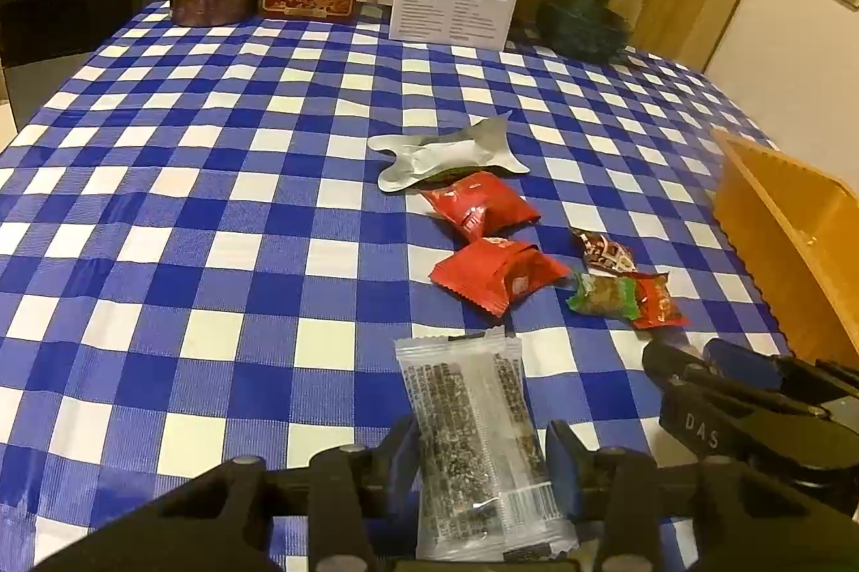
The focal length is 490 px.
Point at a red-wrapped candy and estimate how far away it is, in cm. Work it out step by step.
Pixel: (491, 272)
Opposite edges: (478, 238), (516, 299)
Size in the image = √((516 - 478)² + (299 - 238)²) = 72 px
Actual size ≈ 3.7 cm
Distance = focal length × actual size / size in the image = 490 × 3.7 / 72 = 25.2 cm
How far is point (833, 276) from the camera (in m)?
0.383
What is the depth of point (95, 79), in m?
0.302
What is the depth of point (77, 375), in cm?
16.1
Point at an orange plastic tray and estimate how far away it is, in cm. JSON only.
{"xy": [807, 208], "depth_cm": 40.1}
